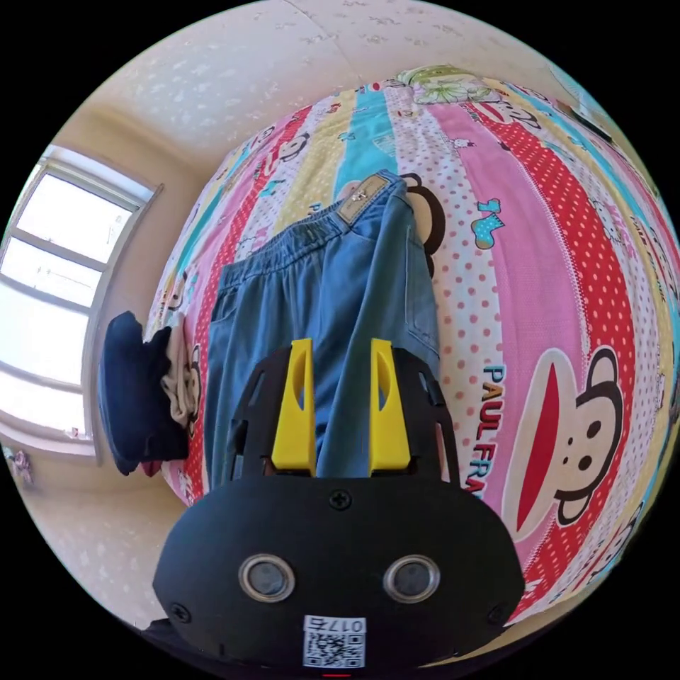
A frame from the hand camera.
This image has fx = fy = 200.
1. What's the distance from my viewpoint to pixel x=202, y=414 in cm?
32.4 centimetres
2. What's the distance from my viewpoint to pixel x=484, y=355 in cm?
16.4 centimetres
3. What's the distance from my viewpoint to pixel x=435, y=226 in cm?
20.4 centimetres
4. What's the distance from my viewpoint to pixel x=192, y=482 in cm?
30.6 centimetres
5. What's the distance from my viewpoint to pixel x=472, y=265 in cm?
17.9 centimetres
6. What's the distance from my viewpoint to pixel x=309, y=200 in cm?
30.4 centimetres
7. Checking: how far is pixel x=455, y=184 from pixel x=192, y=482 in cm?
73.5 centimetres
